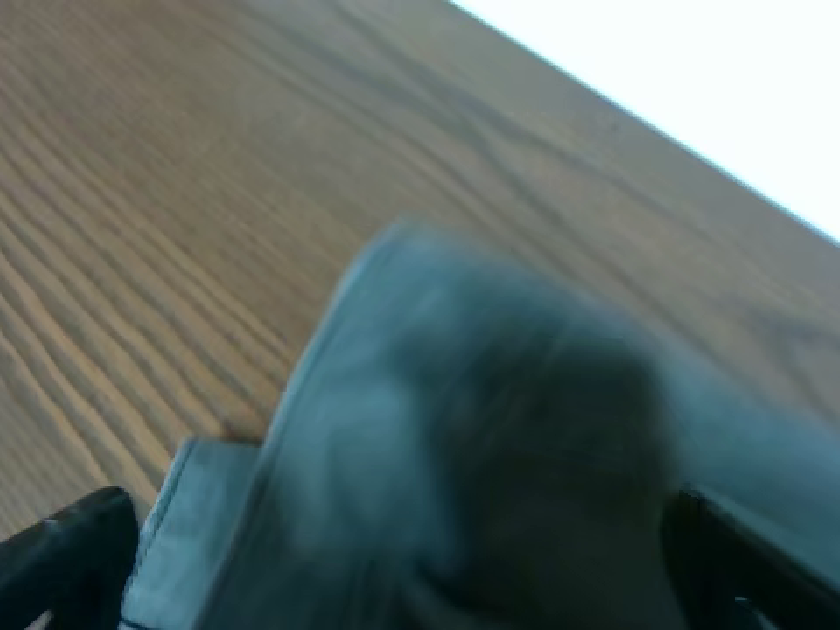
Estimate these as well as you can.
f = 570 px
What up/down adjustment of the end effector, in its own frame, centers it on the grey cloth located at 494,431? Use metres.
down: 0.067
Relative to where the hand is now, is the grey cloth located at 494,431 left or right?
right
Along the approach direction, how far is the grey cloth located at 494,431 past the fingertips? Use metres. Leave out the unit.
0.111
